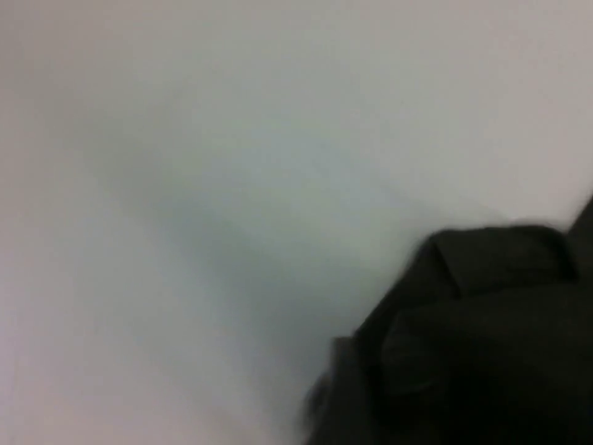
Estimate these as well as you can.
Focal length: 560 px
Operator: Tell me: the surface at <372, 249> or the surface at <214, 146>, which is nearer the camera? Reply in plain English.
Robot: Weighing the surface at <372, 249> against the surface at <214, 146> for camera distance, the nearer is the surface at <372, 249>.
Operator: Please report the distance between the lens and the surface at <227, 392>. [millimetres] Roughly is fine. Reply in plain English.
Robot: The estimated depth of the surface at <227, 392> from the camera is 281mm.
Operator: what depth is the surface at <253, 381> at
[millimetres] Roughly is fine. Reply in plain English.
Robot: The distance from the camera to the surface at <253, 381> is 276mm.
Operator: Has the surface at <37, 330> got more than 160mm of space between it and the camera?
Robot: yes
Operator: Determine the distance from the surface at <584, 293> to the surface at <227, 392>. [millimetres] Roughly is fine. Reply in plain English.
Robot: The direct distance between the surface at <584, 293> and the surface at <227, 392> works out to 168mm.
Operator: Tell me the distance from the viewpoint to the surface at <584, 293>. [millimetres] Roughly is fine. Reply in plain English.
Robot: Looking through the camera, the surface at <584, 293> is about 219mm away.
